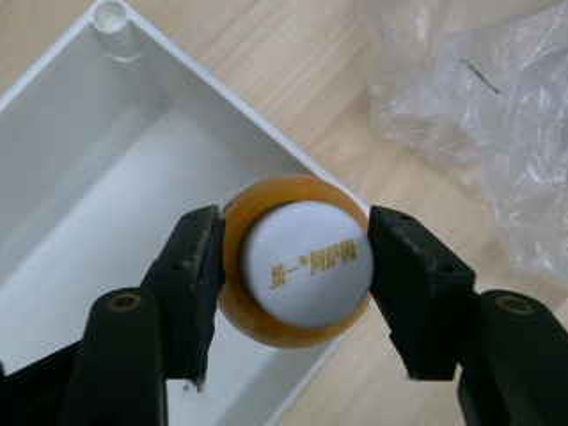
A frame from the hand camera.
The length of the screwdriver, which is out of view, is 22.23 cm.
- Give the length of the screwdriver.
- The screwdriver is 22.23 cm long.
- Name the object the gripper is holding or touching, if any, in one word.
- Bottle
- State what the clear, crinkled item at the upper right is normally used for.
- It is normally used for wrapping or carrying things.
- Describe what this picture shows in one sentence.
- A black two-fingered gripper holds a brown-orange bottle with a white cap over the edge of a white tray, with clear plastic lying nearby on a wood-grain surface.
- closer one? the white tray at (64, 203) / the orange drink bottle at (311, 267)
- the orange drink bottle
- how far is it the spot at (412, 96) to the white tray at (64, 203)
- 22.7 cm
